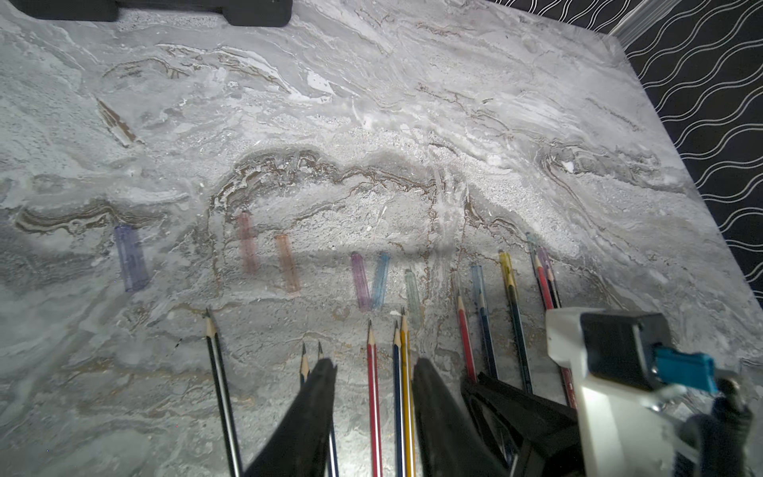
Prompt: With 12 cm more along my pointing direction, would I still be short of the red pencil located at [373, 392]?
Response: Nope

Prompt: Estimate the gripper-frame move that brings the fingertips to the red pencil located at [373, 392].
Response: 0.1 cm left, 11.3 cm down and 6.8 cm forward

